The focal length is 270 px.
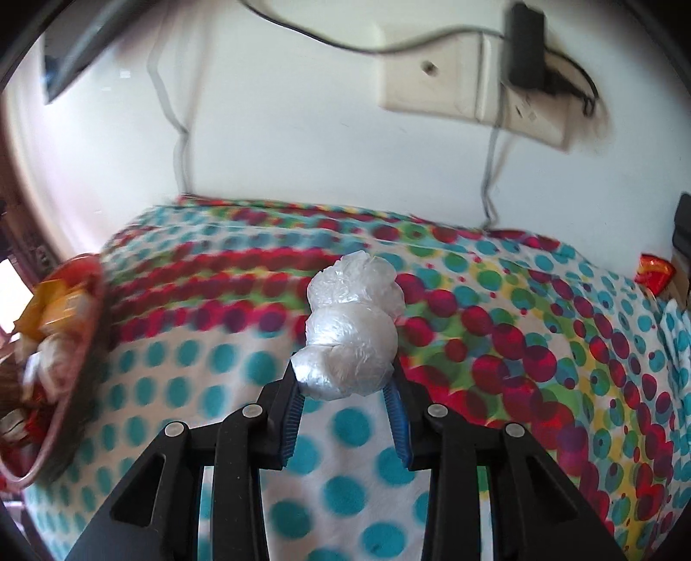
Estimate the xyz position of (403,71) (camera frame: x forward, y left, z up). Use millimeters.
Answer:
(158, -48, 181)

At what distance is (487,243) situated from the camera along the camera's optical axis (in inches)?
9.26

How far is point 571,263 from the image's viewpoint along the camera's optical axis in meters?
0.214

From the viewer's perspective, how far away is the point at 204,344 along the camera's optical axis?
18.0cm

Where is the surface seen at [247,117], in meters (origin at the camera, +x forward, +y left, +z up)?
(0.230, 0.106, 0.191)

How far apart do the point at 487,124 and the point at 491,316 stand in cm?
16.4

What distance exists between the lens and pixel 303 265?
22.9 centimetres

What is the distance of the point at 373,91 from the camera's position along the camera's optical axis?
0.601 feet

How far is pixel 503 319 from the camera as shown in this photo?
0.589 ft

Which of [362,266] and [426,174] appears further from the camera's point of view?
[426,174]

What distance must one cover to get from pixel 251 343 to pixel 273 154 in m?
0.208

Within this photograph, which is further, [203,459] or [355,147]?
[355,147]

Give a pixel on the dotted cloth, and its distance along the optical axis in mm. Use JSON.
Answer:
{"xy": [337, 483], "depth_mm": 117}

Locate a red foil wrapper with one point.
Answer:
(654, 271)

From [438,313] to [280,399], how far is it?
141 millimetres

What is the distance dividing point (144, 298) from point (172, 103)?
0.827 ft

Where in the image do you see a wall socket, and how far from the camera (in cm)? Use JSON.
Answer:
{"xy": [454, 86], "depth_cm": 15.3}

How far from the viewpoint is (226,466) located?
2.09 inches

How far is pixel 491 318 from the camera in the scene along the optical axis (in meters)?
0.181

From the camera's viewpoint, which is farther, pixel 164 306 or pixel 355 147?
pixel 355 147
